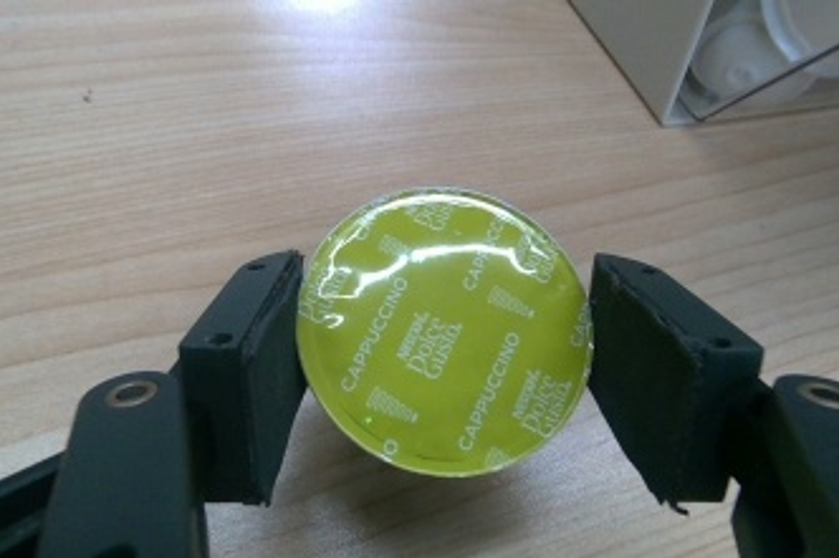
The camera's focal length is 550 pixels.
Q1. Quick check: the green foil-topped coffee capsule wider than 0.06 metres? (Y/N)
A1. N

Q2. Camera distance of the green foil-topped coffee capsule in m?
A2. The depth is 0.086 metres.

